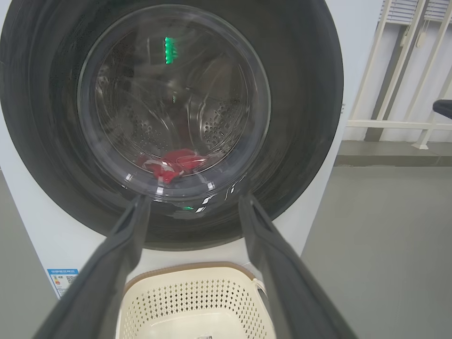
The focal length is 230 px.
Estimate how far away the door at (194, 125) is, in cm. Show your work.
Real size: about 48.5 cm
Edges: (6, 125), (335, 125)
Size in the image = 335 - 6 = 329 px
Distance = focal length * real size / size in the image = 230 * 48.5 / 329 = 33.9 cm
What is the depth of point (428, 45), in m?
1.274
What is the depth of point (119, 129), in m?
0.438
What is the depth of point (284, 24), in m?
0.284
